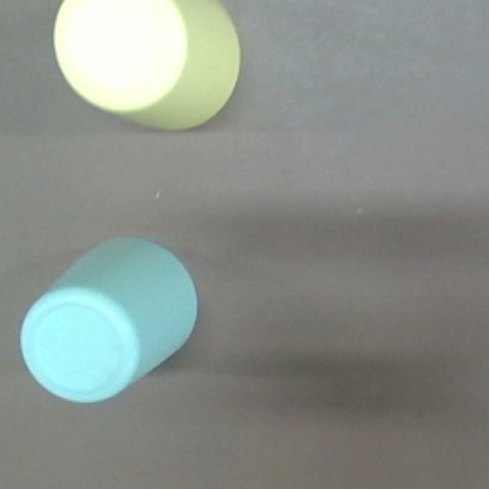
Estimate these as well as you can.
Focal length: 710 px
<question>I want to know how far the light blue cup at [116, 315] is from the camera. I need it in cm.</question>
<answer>approximately 32.1 cm</answer>
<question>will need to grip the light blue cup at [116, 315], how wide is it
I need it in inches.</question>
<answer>approximately 2.5 in</answer>
